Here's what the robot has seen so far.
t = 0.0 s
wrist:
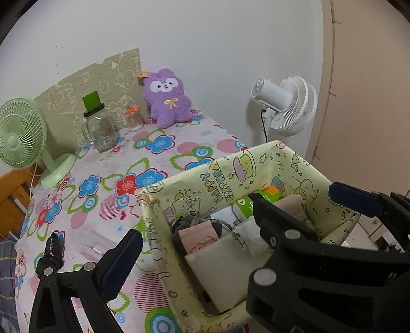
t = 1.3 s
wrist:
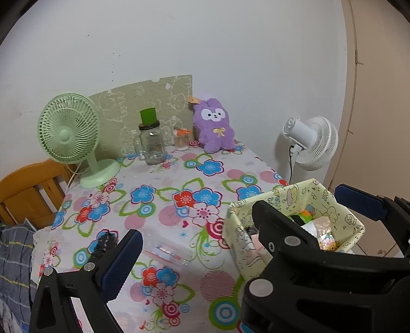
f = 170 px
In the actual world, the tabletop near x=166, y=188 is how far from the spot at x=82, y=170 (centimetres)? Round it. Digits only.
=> 44
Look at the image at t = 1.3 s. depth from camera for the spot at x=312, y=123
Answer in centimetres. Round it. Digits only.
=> 71
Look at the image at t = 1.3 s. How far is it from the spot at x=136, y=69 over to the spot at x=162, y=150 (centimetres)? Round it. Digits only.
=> 33
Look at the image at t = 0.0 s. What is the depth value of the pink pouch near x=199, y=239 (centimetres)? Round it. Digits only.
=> 17
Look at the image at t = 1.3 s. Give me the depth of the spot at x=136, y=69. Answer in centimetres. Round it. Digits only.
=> 51
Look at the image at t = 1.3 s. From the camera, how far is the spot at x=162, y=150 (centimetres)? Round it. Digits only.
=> 56
